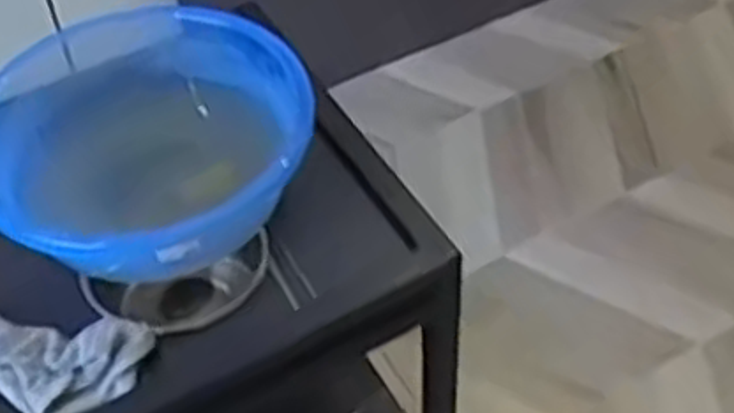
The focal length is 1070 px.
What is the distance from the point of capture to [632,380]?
1562mm

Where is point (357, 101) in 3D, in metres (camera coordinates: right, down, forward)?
(-0.015, -0.170, 1.730)

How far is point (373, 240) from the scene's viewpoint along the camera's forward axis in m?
1.02

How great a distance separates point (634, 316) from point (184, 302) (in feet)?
2.35

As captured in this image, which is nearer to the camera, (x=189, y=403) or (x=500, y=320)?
(x=189, y=403)

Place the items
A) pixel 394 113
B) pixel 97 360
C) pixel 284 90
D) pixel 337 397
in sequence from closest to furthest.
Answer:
pixel 97 360, pixel 284 90, pixel 337 397, pixel 394 113

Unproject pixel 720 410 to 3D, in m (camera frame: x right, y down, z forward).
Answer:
(0.495, 0.285, 1.487)

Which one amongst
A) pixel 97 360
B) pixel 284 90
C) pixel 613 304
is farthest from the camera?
pixel 613 304

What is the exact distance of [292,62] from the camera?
1010 mm

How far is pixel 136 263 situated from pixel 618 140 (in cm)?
102.6

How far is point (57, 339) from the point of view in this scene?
938mm

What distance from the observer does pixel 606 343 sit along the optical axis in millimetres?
1577

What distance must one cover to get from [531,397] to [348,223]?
53.6 centimetres

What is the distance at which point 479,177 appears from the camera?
67.33 inches

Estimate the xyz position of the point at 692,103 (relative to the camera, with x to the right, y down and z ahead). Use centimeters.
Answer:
(52.1, -16.5, 168.4)

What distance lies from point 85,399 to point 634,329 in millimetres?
895

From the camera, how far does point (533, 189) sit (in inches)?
67.08

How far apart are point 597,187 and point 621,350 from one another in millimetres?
278

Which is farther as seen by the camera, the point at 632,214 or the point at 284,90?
the point at 632,214

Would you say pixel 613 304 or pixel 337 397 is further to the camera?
pixel 613 304

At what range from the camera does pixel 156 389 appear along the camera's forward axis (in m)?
0.95

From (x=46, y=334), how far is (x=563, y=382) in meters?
0.74

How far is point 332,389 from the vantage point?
1.35 m
